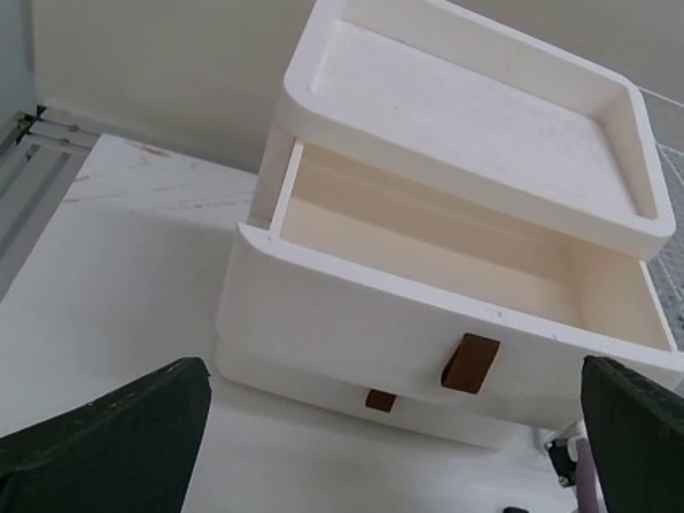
(1) Tell me if point (x=379, y=219) is nearer to the camera than 100 centimetres.
[A] No
[B] Yes
Solution: [B]
(2) Point (x=583, y=380) or point (x=578, y=242), which one's closer?
[A] point (x=583, y=380)
[B] point (x=578, y=242)
Solution: [A]
(3) What depth does the camera see point (x=118, y=459) at?
[A] 10.7 centimetres
[B] 27.7 centimetres
[C] 17.2 centimetres
Solution: [A]
(4) What's the depth to point (x=129, y=312)?
[A] 54.9 centimetres
[B] 25.3 centimetres
Solution: [A]
(5) how far apart point (x=379, y=219) and point (x=404, y=250)
[A] 3.0 centimetres
[B] 5.7 centimetres
Solution: [A]
(6) How far does the camera sit from point (x=404, y=250)?
[A] 43.7 centimetres
[B] 68.9 centimetres
Solution: [A]
(7) Checking: how far is point (x=379, y=29) from my camera right now?
[A] 26.8 centimetres
[B] 50.4 centimetres
Solution: [B]
